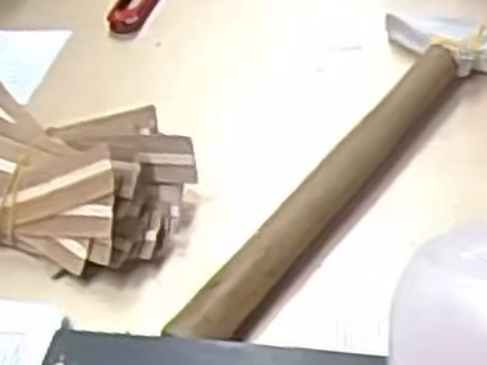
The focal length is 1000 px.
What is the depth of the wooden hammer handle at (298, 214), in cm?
48.6
